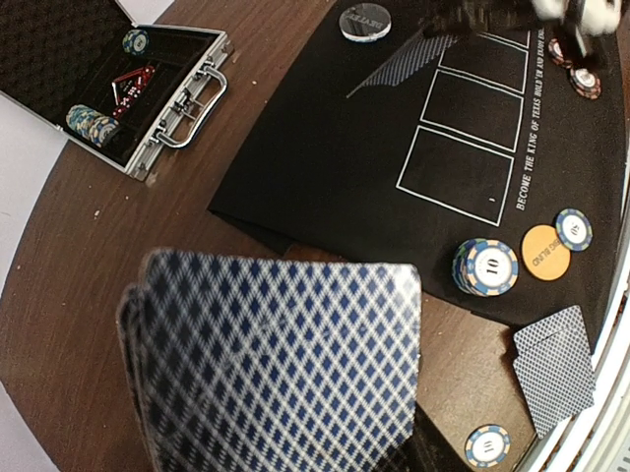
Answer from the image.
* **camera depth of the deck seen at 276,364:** 5.6 centimeters
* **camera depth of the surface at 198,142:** 33.6 centimeters
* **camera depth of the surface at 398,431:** 6.7 centimeters
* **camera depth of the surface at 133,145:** 31.1 centimeters
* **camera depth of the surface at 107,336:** 30.8 centimeters
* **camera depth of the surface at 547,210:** 24.8 centimeters
